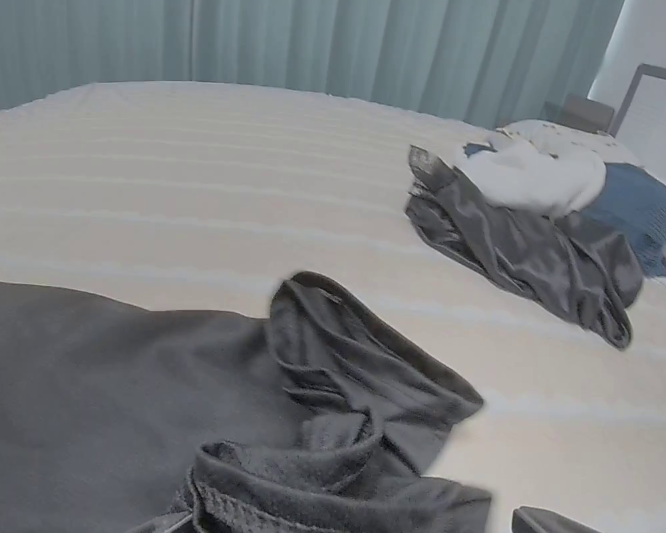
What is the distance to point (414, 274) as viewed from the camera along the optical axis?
265 millimetres

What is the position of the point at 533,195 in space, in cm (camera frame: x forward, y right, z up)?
(31.4, 19.3, 7.6)

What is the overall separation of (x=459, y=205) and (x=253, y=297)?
0.647 feet

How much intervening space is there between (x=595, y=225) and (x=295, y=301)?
11.19 inches

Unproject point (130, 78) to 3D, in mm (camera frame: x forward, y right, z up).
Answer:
(1442, -929, 914)

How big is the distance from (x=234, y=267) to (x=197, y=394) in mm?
124

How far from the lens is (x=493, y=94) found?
1.399 metres

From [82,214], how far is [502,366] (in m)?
0.365

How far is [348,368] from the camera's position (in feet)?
0.437

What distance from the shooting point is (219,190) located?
1.132ft

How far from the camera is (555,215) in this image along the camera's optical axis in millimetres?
316

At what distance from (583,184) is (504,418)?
0.286m

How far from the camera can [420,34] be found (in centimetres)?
128.7

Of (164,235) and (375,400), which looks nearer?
(375,400)

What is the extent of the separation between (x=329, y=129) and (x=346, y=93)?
3.075 ft

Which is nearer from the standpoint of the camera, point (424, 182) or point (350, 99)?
point (424, 182)

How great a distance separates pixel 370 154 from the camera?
536mm

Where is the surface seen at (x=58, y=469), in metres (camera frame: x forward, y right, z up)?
(0.090, -0.101, -0.066)

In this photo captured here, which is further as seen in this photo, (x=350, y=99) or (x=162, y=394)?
(x=350, y=99)

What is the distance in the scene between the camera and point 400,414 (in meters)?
0.123

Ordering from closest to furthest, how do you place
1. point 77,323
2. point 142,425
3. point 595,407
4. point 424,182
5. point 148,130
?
point 142,425, point 77,323, point 595,407, point 424,182, point 148,130

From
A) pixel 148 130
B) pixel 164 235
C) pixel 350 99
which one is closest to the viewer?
pixel 164 235

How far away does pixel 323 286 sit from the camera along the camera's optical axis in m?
0.152
